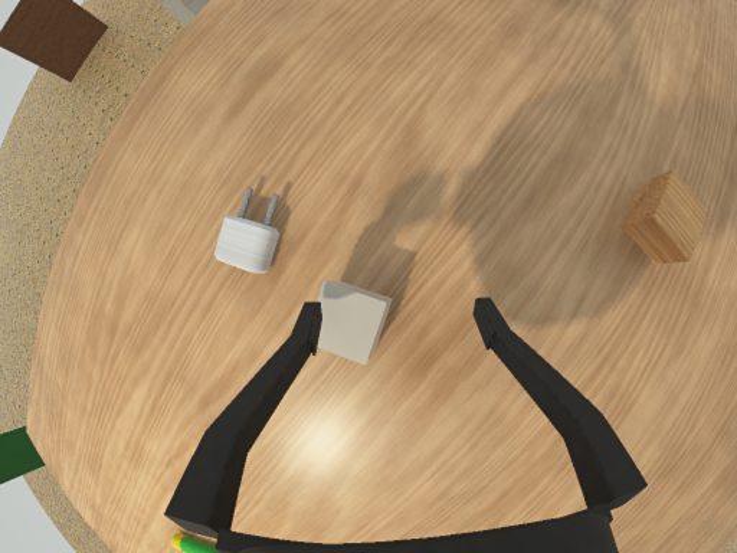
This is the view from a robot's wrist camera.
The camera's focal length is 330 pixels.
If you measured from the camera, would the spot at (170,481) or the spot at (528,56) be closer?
The spot at (528,56)

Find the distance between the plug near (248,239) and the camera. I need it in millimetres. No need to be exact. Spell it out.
One hundred seventy-two millimetres

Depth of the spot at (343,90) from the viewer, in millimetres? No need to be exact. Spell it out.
One hundred eighty-seven millimetres

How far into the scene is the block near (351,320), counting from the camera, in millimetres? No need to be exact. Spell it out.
One hundred fifty-two millimetres

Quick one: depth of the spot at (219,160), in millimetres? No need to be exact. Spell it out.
Two hundred millimetres

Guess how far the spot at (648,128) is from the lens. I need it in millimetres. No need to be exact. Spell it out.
One hundred fifty-three millimetres

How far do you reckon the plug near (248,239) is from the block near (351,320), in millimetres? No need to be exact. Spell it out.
Seventy-four millimetres

